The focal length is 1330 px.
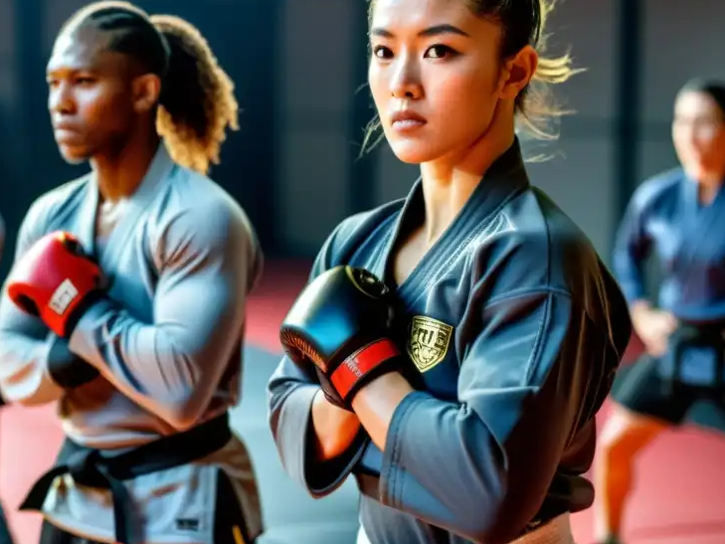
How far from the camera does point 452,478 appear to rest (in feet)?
5.60

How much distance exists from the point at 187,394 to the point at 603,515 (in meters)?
2.69

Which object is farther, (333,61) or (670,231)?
(333,61)

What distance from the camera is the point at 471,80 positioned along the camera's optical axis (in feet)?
6.08

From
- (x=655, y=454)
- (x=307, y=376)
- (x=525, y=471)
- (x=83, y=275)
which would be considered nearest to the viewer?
(x=525, y=471)

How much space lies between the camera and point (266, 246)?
554 inches

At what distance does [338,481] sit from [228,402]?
1019 millimetres

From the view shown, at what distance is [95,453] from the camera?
280 cm

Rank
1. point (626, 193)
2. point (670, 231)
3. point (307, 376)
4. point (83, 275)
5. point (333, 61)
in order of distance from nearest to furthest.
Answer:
1. point (307, 376)
2. point (83, 275)
3. point (670, 231)
4. point (626, 193)
5. point (333, 61)

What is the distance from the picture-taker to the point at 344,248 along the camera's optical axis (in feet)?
6.93

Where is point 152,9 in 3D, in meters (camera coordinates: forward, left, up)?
(12.75, 2.02, 2.53)

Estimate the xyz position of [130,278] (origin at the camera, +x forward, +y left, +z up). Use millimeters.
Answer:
(2755, 480, -14)

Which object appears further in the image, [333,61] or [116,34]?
[333,61]

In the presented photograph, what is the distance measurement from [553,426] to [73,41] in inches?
59.8

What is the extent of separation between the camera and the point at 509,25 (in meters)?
1.89

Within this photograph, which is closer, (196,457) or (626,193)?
(196,457)

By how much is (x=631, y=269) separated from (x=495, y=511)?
362 centimetres

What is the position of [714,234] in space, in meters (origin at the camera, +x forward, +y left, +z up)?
(4.82, -1.27, 0.14)

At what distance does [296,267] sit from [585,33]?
13.1ft

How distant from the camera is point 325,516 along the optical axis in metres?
5.29

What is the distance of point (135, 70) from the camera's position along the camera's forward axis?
2.81 metres

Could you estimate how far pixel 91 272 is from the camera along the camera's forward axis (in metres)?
2.66

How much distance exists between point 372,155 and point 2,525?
29.2ft
